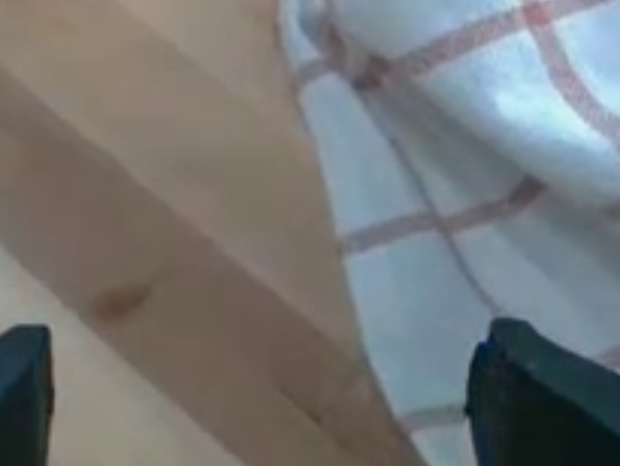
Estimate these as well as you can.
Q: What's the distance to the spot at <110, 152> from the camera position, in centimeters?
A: 30.2 cm
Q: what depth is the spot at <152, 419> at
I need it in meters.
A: 0.275 m
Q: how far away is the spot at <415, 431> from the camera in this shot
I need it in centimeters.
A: 28.7 cm
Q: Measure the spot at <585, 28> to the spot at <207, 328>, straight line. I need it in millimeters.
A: 131 mm
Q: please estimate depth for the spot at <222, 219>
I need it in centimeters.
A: 30.0 cm
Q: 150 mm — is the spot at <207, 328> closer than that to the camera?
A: no
